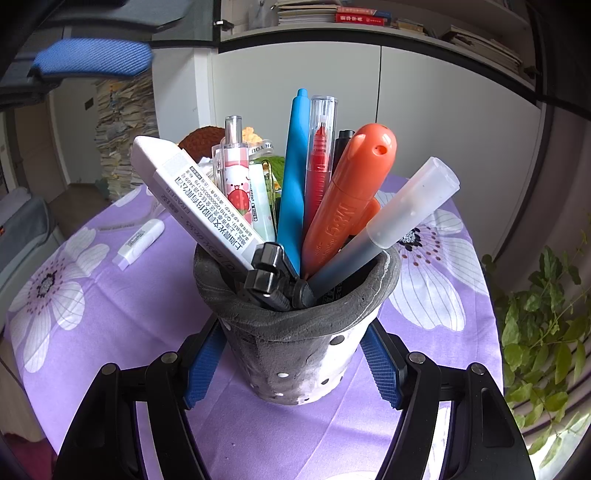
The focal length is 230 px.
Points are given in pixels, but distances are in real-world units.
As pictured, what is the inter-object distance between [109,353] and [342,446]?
0.182 m

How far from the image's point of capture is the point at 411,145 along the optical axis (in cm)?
51.3

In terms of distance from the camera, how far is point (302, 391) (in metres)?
0.095

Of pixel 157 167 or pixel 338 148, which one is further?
pixel 338 148

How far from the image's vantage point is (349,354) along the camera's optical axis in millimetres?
83

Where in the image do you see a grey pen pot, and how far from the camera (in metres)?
[296,347], 0.062 metres

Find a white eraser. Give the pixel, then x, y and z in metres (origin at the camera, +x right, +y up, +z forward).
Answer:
(196, 207), at (-0.027, 0.013, 0.059)

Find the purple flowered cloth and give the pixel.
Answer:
(74, 295)

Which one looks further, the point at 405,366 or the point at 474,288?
the point at 474,288

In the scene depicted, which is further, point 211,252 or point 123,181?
point 123,181

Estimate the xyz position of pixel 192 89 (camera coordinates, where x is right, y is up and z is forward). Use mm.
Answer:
(-323, 522, 537)

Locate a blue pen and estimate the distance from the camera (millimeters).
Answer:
(294, 177), 94 millimeters

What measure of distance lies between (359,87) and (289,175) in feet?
1.872

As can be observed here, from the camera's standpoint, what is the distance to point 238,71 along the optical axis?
0.519 metres

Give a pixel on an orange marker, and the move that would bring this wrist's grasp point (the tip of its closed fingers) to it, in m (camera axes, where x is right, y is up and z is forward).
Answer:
(351, 199), offset (0.015, 0.051, -0.069)

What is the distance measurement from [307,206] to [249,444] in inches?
5.21

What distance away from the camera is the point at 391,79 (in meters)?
0.417

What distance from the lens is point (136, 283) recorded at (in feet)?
0.604

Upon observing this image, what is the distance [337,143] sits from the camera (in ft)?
0.261

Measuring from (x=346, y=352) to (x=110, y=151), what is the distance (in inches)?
63.81

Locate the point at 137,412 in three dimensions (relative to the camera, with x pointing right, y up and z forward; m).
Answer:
(-0.105, -0.107, 0.097)

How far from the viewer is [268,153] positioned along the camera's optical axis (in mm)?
335
